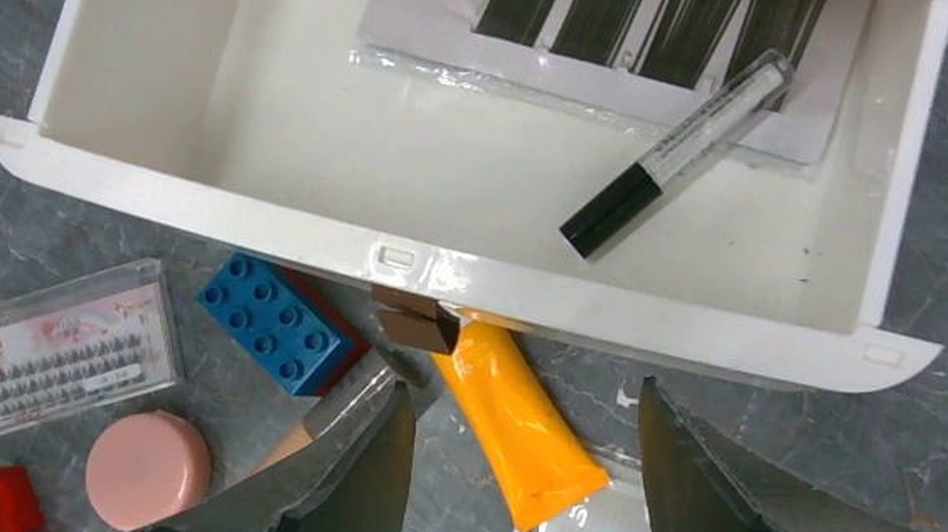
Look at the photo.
1. Please estimate the fingertips' distance from the round pink disc.
259 mm
2. Left/right offset of the orange tube with respect to the end effector?
9 mm right
3. how far till the fingertips are even with the orange tube
65 mm
